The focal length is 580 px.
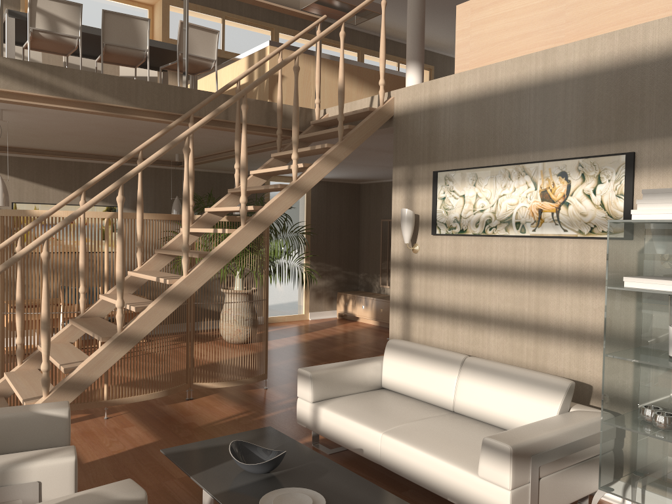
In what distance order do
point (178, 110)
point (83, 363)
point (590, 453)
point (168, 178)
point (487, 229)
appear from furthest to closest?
point (168, 178), point (178, 110), point (487, 229), point (83, 363), point (590, 453)

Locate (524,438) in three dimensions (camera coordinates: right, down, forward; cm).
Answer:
(87, 87, 271)

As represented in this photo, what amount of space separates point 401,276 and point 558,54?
2030 millimetres

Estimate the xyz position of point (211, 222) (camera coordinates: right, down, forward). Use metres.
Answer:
(-1.05, -0.25, 4.91)

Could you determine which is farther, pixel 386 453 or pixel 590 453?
pixel 386 453

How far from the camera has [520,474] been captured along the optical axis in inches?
104

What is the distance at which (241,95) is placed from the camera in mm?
4018

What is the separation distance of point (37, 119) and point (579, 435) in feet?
16.5

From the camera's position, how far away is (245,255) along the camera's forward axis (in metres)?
7.41

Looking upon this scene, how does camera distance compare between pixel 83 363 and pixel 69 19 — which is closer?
pixel 83 363

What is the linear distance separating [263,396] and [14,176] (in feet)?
14.5

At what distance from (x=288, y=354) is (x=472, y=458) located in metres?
4.38

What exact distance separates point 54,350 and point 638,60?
4.06 metres

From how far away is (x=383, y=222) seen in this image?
9.96m

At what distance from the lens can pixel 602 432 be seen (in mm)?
2764

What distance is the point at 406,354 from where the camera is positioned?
161 inches

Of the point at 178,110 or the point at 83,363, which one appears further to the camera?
the point at 178,110

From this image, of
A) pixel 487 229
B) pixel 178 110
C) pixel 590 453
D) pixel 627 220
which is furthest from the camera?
pixel 178 110

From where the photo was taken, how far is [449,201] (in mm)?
4336

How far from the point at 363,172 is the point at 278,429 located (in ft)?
16.6

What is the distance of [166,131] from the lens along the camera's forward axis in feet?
15.3

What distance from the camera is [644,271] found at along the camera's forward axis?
9.65ft

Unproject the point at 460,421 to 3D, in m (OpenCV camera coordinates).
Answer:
(0.74, 1.01, 3.48)
